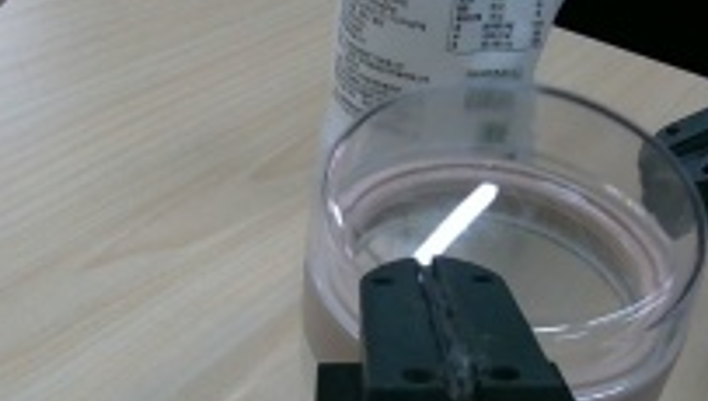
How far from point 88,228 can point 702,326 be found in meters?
0.245

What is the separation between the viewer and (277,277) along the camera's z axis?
0.955ft

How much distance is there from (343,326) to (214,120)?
0.281 metres

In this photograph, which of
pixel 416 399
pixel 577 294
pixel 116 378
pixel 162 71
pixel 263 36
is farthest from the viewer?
pixel 263 36

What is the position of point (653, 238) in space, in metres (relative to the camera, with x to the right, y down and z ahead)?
(0.064, 0.008, 0.159)

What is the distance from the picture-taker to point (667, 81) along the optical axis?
45.7 cm

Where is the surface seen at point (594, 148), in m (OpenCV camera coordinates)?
(0.054, -0.012, 0.172)

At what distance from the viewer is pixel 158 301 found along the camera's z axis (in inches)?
10.74

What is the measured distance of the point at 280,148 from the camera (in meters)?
0.372

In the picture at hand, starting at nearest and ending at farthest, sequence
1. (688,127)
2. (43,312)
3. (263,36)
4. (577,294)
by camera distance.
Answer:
1. (577,294)
2. (688,127)
3. (43,312)
4. (263,36)

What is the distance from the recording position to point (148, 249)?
0.296 meters

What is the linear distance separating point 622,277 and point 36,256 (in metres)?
0.219

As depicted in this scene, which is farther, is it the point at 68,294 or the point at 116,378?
the point at 68,294

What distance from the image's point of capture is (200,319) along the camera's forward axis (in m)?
0.267

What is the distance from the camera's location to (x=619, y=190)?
0.551ft

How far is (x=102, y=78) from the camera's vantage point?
0.414 meters

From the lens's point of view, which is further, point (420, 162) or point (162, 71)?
point (162, 71)

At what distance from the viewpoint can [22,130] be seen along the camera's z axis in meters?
0.360

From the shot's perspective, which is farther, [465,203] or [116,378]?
[116,378]

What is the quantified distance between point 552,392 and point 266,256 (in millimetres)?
231

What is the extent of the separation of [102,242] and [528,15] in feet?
0.588

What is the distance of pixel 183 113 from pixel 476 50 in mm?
189

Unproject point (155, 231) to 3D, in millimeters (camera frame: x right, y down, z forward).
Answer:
(-80, 13, 307)
